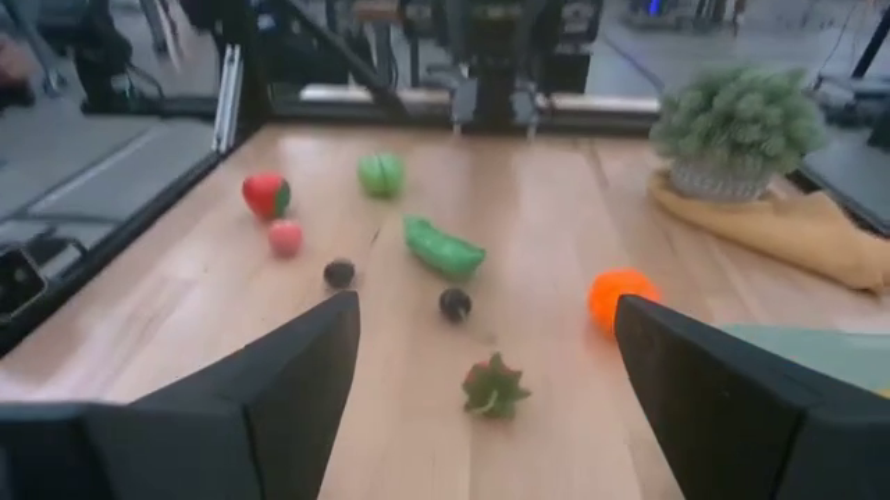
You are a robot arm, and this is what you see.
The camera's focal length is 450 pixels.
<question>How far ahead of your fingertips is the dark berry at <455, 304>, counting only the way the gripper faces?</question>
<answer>I'd say 8.1 in.</answer>
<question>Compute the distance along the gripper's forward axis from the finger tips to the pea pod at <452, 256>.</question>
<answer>Roughly 9.9 in ahead of the tips.</answer>
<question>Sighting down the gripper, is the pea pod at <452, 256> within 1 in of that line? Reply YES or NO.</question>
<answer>NO.</answer>
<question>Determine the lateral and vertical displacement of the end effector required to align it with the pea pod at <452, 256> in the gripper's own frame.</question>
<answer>It's 0.1 in left and 3.3 in down in the gripper's frame.</answer>
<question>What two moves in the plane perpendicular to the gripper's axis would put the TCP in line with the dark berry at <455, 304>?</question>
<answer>You'd move 0.1 in left and 4.1 in down.</answer>
